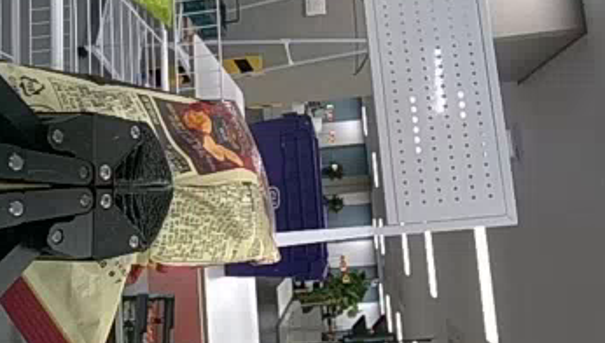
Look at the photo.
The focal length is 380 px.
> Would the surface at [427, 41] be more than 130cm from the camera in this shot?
nope
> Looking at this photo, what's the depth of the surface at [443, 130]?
approx. 58.4cm
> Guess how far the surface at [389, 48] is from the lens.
approx. 60.4cm
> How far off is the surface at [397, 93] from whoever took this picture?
approx. 59.6cm
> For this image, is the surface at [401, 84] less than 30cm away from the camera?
nope
